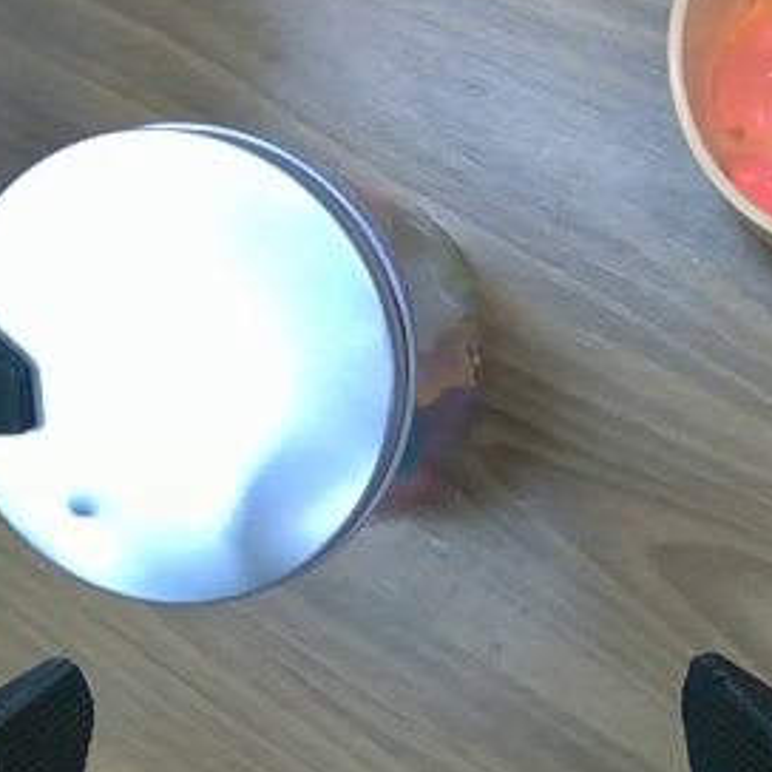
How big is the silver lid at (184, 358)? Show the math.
True span ≈ 7.7 cm
Edge pixels: (172, 127), (197, 601)
Span in pixels = √((197 − 172)² + (601 − 127)²) = 475 px
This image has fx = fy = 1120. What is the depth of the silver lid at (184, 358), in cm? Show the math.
Distance = focal length × true span / span in pixels = 1120 × 7.7 / 475 = 18.2 cm
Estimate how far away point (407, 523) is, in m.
0.27
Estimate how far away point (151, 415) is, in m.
0.18
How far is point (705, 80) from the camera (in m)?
0.21
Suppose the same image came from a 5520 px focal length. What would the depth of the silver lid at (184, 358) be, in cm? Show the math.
Distance = focal length × true span / span in pixels = 5520 × 7.7 / 475 = 89.5 cm
